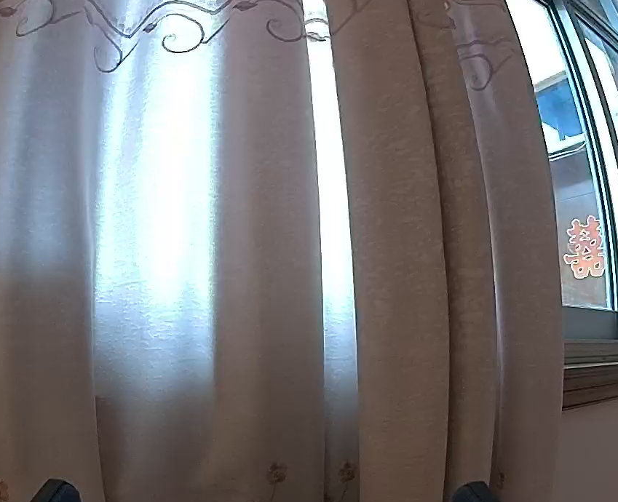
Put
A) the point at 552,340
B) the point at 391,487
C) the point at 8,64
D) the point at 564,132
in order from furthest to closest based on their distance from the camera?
the point at 564,132 > the point at 552,340 > the point at 8,64 > the point at 391,487

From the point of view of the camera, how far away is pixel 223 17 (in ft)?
1.219

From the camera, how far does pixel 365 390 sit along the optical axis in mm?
286

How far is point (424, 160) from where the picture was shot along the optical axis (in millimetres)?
293

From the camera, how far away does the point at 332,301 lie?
369 millimetres

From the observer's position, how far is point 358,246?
30.0 cm

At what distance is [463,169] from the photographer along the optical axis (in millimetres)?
291

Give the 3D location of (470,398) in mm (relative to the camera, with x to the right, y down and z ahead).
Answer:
(104, 88, 260)

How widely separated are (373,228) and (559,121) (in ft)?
2.895

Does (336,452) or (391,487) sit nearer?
(391,487)

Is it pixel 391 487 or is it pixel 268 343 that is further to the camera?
pixel 268 343

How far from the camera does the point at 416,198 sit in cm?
28.7

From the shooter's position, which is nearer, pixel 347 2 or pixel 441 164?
pixel 441 164

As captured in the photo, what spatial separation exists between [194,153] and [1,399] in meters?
0.242

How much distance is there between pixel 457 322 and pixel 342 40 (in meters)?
0.229

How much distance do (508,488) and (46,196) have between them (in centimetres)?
44.3

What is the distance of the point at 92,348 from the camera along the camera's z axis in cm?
29.0

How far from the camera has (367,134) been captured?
305 millimetres

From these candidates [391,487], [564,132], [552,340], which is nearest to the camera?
[391,487]

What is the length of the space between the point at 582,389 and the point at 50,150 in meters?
0.676

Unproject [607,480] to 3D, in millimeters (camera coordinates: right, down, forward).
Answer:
(512, 337, 549)

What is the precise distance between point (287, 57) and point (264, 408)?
294mm

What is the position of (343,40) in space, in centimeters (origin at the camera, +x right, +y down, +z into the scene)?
(3.0, -16.9, 32.9)
